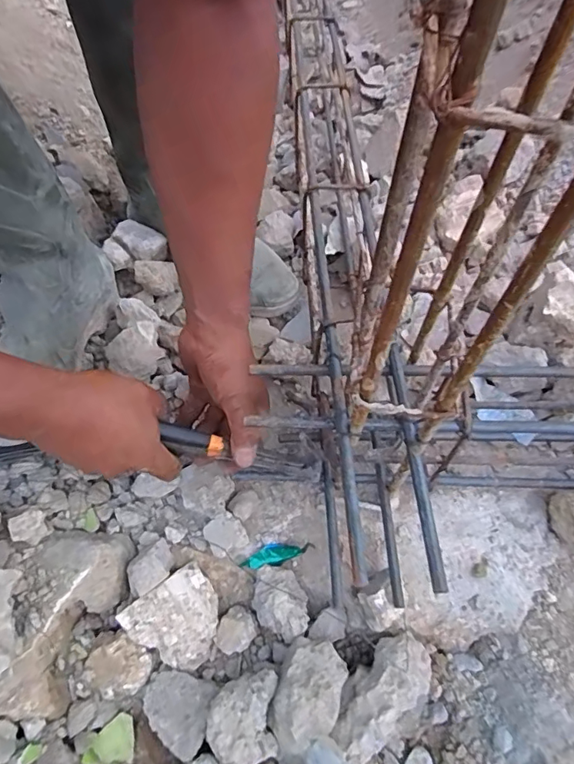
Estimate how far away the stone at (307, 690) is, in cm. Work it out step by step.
Edges: (325, 641), (291, 755)
Actual span ~ 9.4 cm
Span in the image = sqrt((325 - 291)**2 + (755 - 641)**2) = 119 px
Focal length ~ 490 px
Distance = focal length * actual span / span in the image = 490 * 9.4 / 119 = 38.7 cm
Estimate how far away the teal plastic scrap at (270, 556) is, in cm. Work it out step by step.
Edges: (243, 561), (305, 551)
Actual span ~ 6.1 cm
Span in the image = sqrt((305 - 243)**2 + (561 - 551)**2) = 63 px
Distance = focal length * actual span / span in the image = 490 * 6.1 / 63 = 47.4 cm
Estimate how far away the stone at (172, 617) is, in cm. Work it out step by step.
Edges: (131, 640), (210, 581)
Actual span ~ 8.8 cm
Span in the image = sqrt((210 - 131)**2 + (640 - 581)**2) = 99 px
Distance = focal length * actual span / span in the image = 490 * 8.8 / 99 = 43.6 cm
